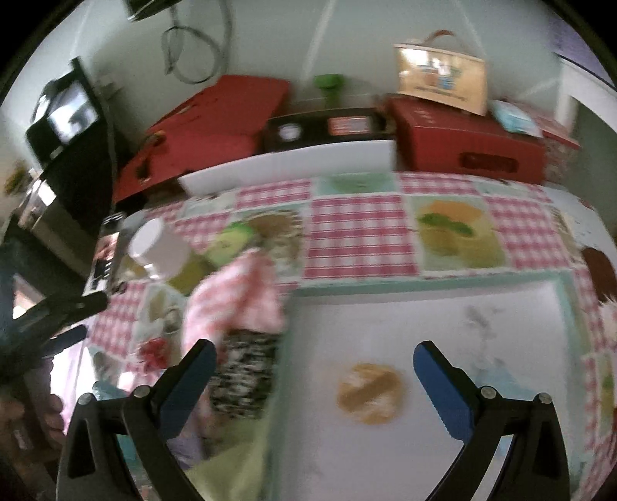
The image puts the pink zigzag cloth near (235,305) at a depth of 17.9 cm.
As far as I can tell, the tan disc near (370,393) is 15.7 cm from the camera.
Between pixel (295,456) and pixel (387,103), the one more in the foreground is pixel (295,456).
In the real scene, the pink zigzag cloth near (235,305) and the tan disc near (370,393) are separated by 12.4 cm, point to point.
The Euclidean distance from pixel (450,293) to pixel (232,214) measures 30.3 cm.
